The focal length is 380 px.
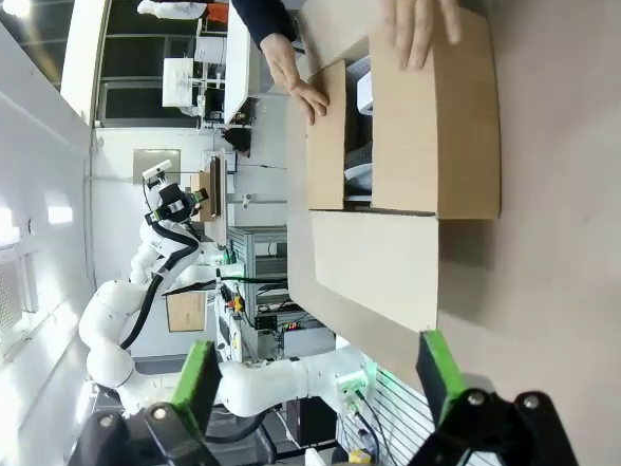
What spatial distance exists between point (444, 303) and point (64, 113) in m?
4.925

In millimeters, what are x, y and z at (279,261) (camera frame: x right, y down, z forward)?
(-214, 196, 2612)

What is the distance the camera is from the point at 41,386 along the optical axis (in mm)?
2626

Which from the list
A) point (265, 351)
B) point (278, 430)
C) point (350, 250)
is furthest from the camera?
point (278, 430)

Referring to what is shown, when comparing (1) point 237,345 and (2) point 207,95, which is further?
(2) point 207,95

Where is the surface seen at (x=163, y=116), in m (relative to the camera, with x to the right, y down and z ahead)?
(-2.319, -1.847, 5.549)

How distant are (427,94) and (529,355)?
0.302 meters

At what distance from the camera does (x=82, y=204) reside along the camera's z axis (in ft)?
15.764

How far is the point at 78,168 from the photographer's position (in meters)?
4.574

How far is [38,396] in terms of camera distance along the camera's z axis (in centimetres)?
251.0

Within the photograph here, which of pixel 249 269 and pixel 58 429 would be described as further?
pixel 58 429

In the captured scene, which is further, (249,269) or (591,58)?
(249,269)

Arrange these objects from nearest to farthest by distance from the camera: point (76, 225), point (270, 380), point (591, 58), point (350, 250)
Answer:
point (591, 58) < point (350, 250) < point (270, 380) < point (76, 225)

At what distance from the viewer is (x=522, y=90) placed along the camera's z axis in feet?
1.177

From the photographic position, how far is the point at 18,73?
7.990 ft

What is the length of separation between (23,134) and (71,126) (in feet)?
5.325

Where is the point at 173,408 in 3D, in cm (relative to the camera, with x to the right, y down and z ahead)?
(-4.0, 5.2, 10.0)

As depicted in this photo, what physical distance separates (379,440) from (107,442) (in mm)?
973

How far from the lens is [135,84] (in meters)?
5.367

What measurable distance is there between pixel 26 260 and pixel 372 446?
10.389 feet

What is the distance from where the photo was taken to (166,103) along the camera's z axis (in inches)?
175.48

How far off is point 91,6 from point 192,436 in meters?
7.060

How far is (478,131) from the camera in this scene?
381 millimetres
